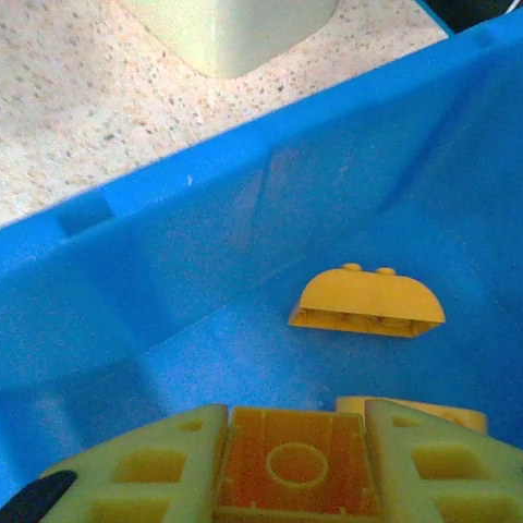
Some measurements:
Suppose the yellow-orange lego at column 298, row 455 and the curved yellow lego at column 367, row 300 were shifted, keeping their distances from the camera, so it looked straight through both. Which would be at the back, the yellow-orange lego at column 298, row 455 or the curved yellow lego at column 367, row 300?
the curved yellow lego
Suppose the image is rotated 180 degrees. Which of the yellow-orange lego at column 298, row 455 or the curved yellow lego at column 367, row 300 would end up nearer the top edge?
the yellow-orange lego
